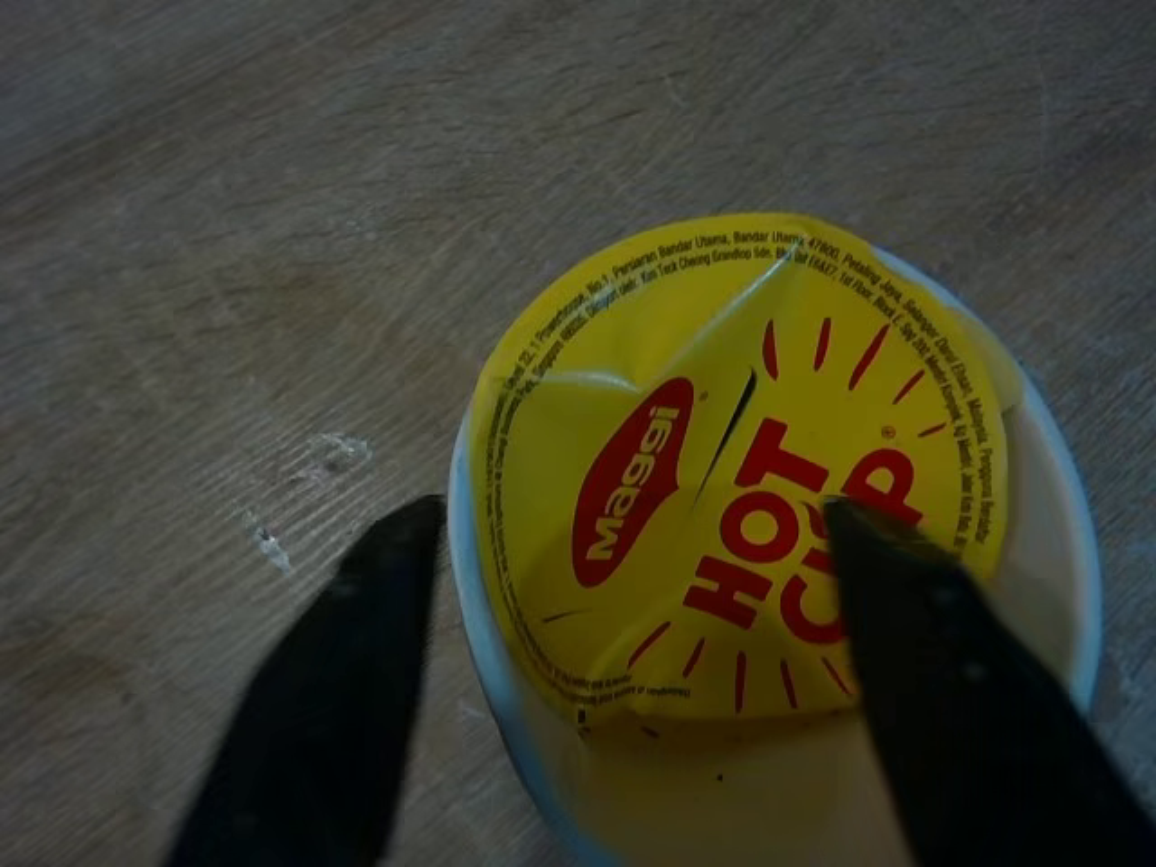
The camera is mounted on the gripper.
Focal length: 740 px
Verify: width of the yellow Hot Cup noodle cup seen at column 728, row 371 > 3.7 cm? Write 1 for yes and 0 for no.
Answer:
1
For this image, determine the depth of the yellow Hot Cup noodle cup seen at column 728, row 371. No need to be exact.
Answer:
11 cm.
